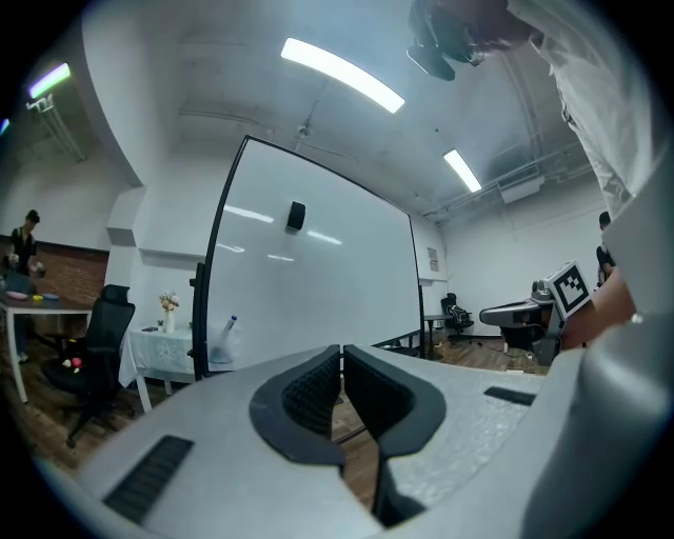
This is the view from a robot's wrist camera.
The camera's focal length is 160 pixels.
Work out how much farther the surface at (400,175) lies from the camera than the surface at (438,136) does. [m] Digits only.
0.90

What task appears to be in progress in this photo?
A gripper appears to be positioned in front of a whiteboard, possibly in order to wipe or handle something on it, although the exact task is not certain.

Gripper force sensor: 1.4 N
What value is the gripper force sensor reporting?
1.4 N

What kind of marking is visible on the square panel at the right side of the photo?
The panel bears a black-and-white blocky fiducial marker pattern.

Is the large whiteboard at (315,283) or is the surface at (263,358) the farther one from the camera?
large whiteboard at (315,283)

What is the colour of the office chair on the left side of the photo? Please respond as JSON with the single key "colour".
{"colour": "black"}

